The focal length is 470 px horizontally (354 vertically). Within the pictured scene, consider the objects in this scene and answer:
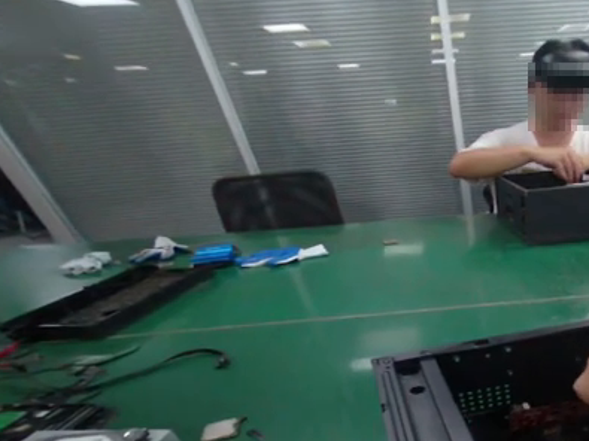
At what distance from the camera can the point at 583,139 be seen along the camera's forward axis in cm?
138.4

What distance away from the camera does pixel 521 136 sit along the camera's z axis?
1.45 m

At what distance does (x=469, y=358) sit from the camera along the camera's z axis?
34.6 cm

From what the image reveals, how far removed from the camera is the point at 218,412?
22.95 inches

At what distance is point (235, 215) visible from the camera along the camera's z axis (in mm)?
2554
